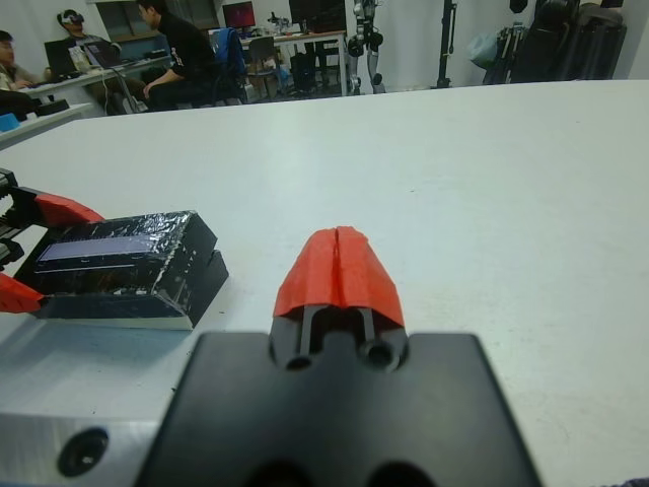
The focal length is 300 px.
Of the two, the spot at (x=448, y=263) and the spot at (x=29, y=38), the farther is the spot at (x=29, y=38).
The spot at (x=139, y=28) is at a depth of 3113 mm.
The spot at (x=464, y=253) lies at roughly 200 mm from the camera.
